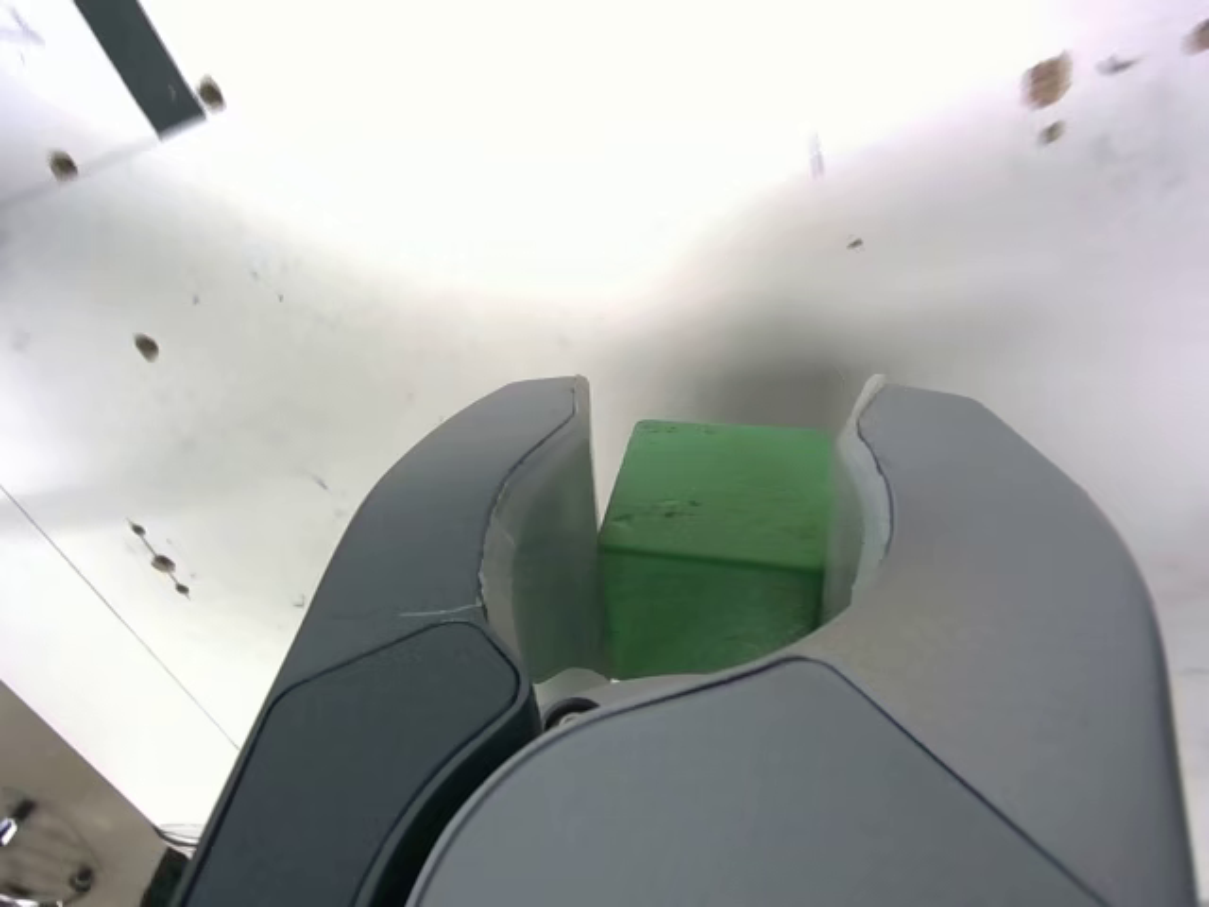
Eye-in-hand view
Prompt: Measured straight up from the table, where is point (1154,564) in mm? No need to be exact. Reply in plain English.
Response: Relative to the table, the height of point (1154,564) is 0 millimetres.

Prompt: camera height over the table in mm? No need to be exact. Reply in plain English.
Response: The lens's height over the table is 243 millimetres.

